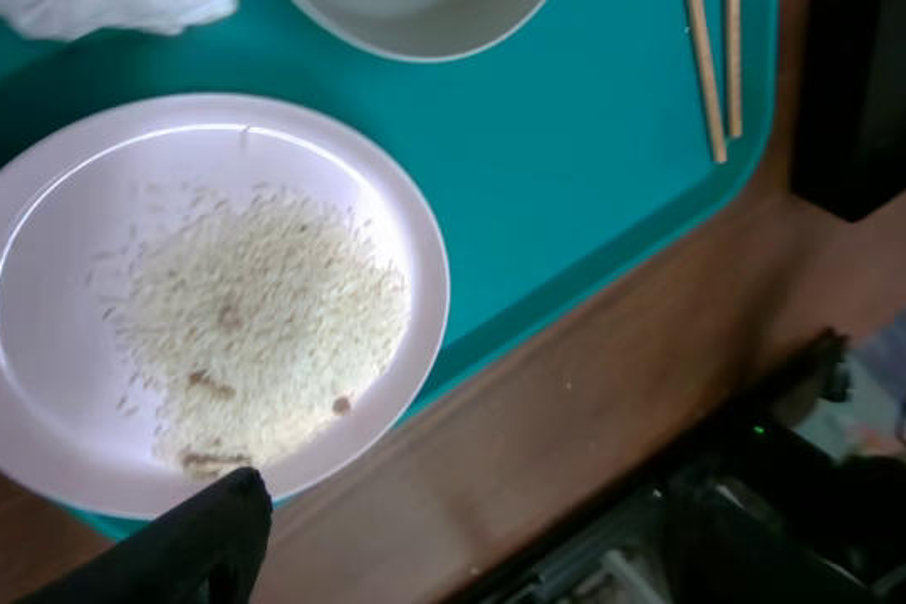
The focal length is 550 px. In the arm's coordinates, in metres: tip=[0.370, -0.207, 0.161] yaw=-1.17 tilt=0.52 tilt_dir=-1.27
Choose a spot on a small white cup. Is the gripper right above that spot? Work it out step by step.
Small white cup: at (410, 31)
Where the gripper would land: (269, 221)
Error right in the image ≈ 0.053 m
Error up in the image ≈ 0.068 m
Image right, in the arm's axes = (cos(yaw), sin(yaw)) = (cos(-1.17), sin(-1.17)) = (0.390, -0.921)
Image up, in the arm's axes = (-sin(yaw), cos(yaw)) = (0.921, 0.390)
Move = error right × image right + error up × image up = 0.053 × (0.390, -0.921) + 0.068 × (0.921, 0.390) = (0.083, -0.022) m
Target = tip + move = (0.370, -0.207) + (0.083, -0.022) = (0.453, -0.229) m
Length of the move = √(0.083² + (-0.022)²) = 0.086 m
Lined up (within 0.02 m)? 0.086 ≥ 0.02, so no
